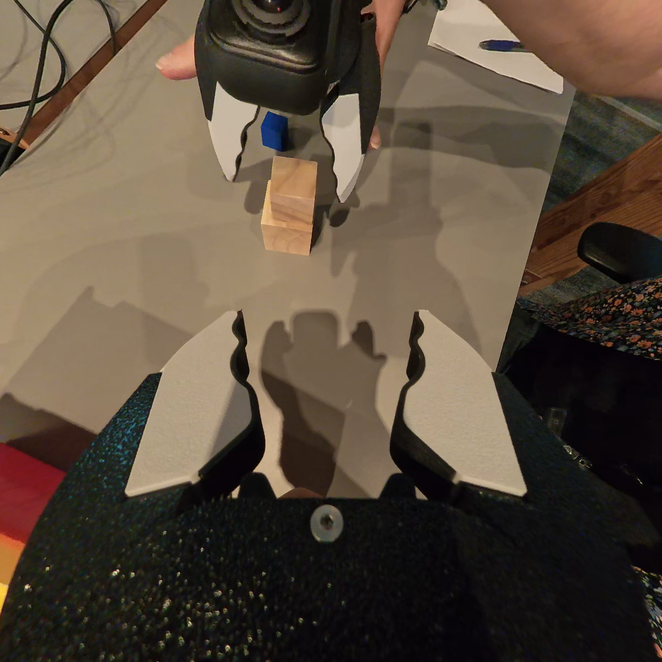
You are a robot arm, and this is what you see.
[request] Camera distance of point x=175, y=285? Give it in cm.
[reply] 29.5
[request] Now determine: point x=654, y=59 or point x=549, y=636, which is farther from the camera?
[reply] point x=654, y=59
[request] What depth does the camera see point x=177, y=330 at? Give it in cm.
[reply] 28.5
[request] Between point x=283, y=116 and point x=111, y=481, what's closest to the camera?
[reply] point x=111, y=481
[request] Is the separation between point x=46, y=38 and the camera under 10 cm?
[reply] No
